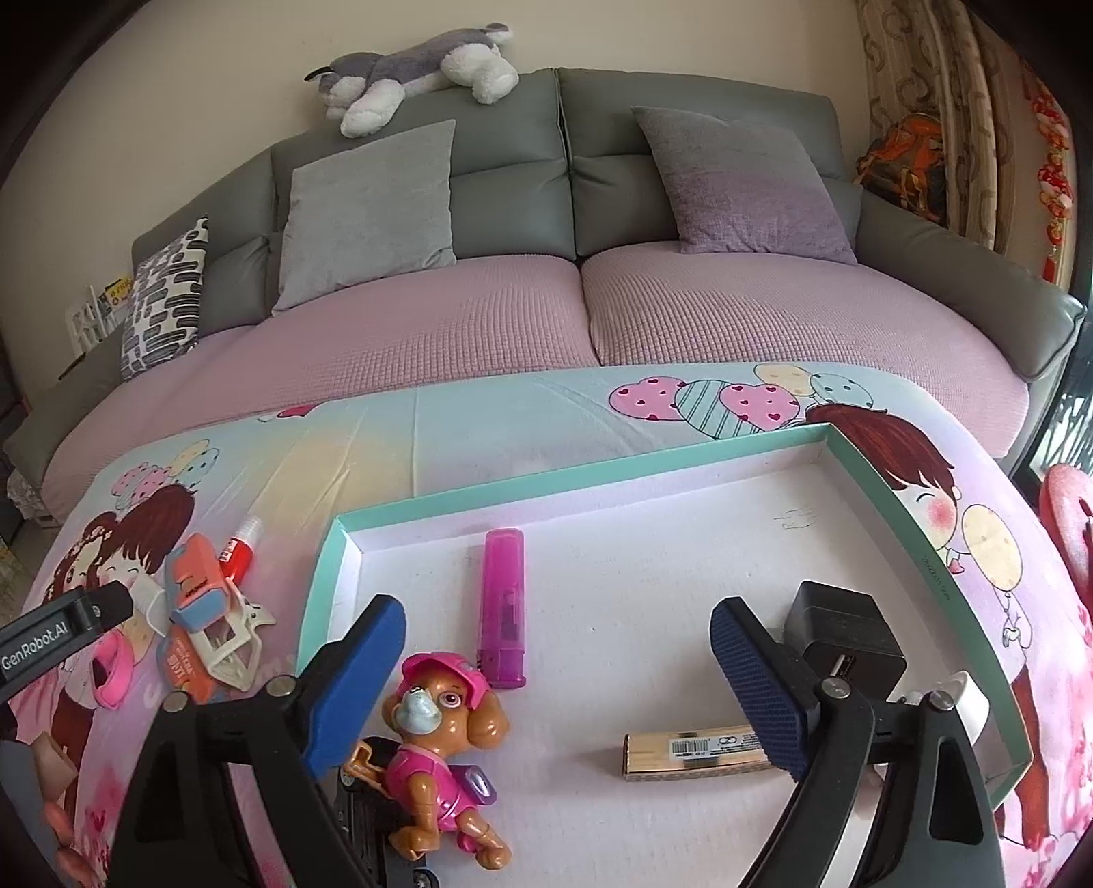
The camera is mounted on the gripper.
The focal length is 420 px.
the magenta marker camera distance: 7.8 inches
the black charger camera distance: 4.5 inches
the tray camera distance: 8.0 inches
